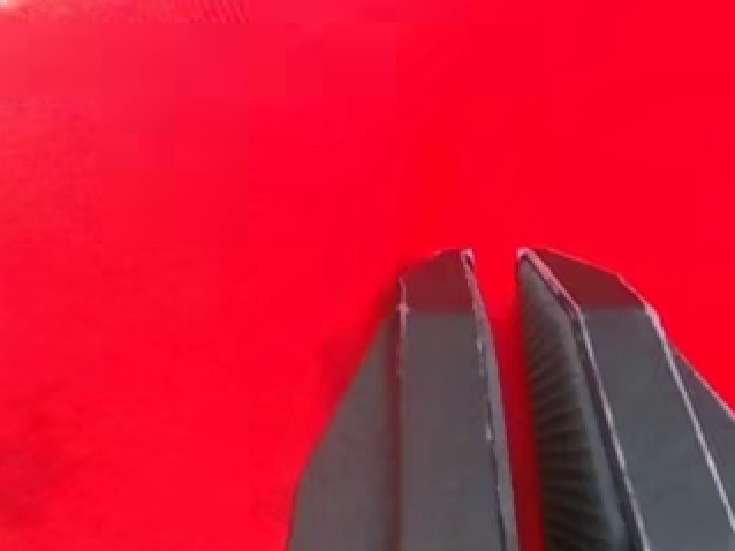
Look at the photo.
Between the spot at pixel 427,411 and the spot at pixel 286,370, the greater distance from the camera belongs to the spot at pixel 286,370.
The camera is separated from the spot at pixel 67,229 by 101 mm.
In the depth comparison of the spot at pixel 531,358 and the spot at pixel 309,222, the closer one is the spot at pixel 531,358.
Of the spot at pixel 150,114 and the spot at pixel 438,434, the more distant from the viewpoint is the spot at pixel 150,114.
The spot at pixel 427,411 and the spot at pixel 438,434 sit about 2 mm from each other.
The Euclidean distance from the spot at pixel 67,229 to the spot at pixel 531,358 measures 53 mm.
